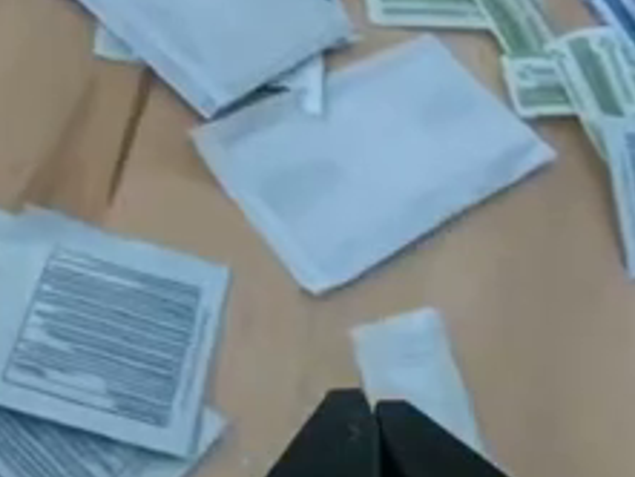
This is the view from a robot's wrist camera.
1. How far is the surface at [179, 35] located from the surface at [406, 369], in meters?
0.108
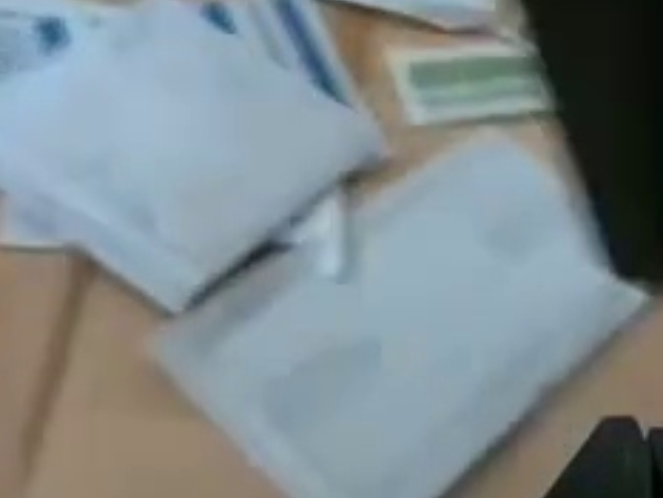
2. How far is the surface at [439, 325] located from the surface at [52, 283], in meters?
0.068
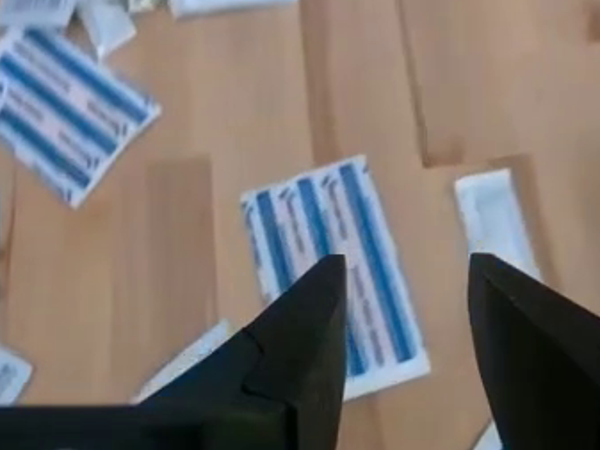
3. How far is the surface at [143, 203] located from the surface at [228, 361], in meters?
0.188
